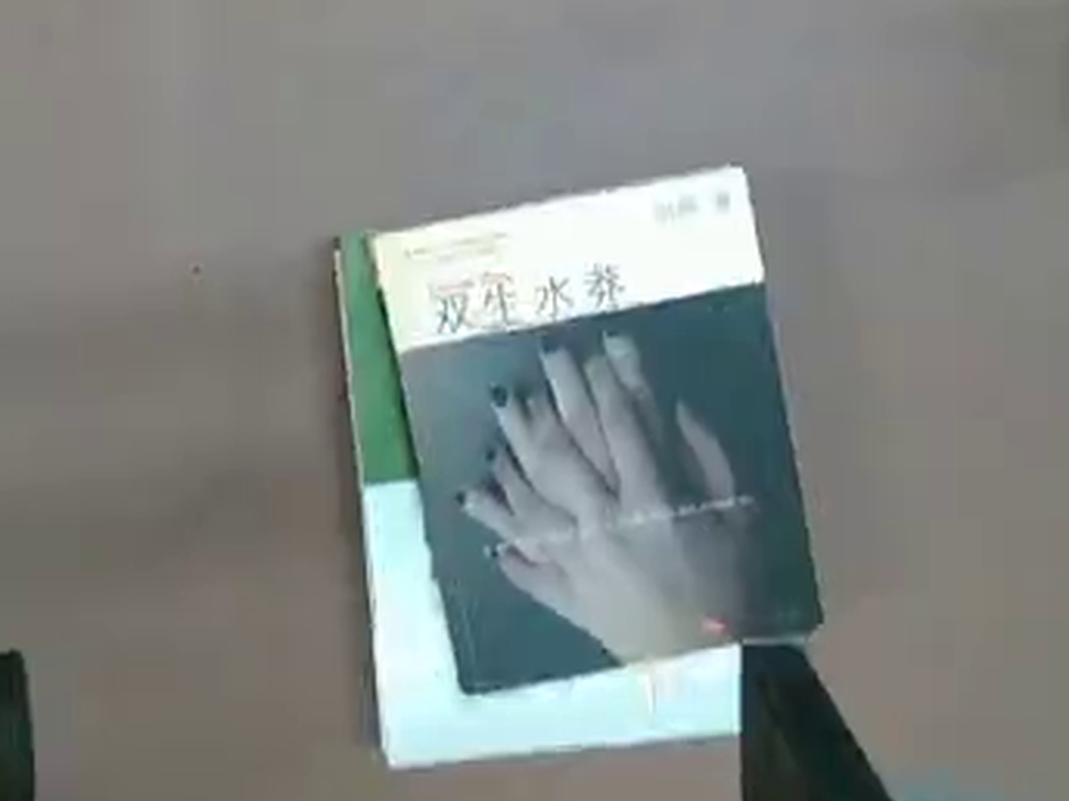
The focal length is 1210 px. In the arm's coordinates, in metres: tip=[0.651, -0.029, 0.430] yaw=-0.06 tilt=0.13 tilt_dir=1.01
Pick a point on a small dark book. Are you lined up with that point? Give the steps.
Small dark book: at (595, 442)
Going straight down, the gripper lands at: (393, 355)
Gap right in the picture ≈ 0.088 m
Gap up in the picture ≈ -0.040 m
Picture right, in the arm's axes = (cos(yaw), sin(yaw)) = (cos(-0.06), sin(-0.06)) = (0.998, -0.060)
Picture up, in the arm's axes = (-sin(yaw), cos(yaw)) = (0.060, 0.998)
Move = gap right × picture right + gap up × picture up = 0.088 × (0.998, -0.060) + (-0.040) × (0.060, 0.998) = (0.085, -0.045) m
New position = tip + move = (0.651, -0.029) + (0.085, -0.045) = (0.736, -0.074) m
Length of the move = √(0.085² + (-0.045)²) = 0.096 m
Lined up (within 0.02 m)? 0.096 ≥ 0.02, so no
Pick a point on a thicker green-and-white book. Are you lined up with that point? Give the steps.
Thicker green-and-white book: at (383, 526)
Going straight down, the gripper lands at: (393, 355)
Gap right in the picture ≈ -0.005 m
Gap up in the picture ≈ -0.078 m
Picture right, in the arm's axes = (cos(yaw), sin(yaw)) = (cos(-0.06), sin(-0.06)) = (0.998, -0.060)
Picture up, in the arm's axes = (-sin(yaw), cos(yaw)) = (0.060, 0.998)
Move = gap right × picture right + gap up × picture up = -0.005 × (0.998, -0.060) + (-0.078) × (0.060, 0.998) = (-0.010, -0.078) m
New position = tip + move = (0.651, -0.029) + (-0.010, -0.078) = (0.641, -0.107) m
Length of the move = √((-0.010)² + (-0.078)²) = 0.079 m
Lined up (within 0.02 m)? 0.079 ≥ 0.02, so no
